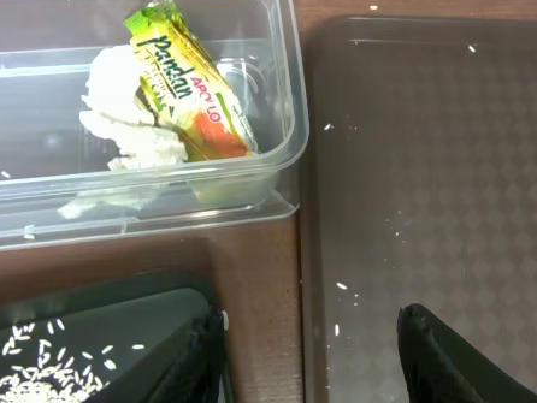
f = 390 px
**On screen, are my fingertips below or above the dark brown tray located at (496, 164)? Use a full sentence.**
The fingertips appear below the dark brown tray located at (496, 164) in the picture.

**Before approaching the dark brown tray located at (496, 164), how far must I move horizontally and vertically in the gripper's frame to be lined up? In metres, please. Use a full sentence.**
In gripper coordinates, pointing the fingers straight at the dark brown tray located at (496, 164) calls for a shift of 0.141 m to the right and 0.040 m down.

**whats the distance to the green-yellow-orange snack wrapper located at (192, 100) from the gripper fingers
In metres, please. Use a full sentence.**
Distance from the claw tips to the green-yellow-orange snack wrapper located at (192, 100) is estimated at 0.205 m.

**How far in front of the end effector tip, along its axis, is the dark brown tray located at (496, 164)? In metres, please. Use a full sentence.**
Counting only the direction the gripper points, the dark brown tray located at (496, 164) is ahead of the jaw tips by 0.200 m.

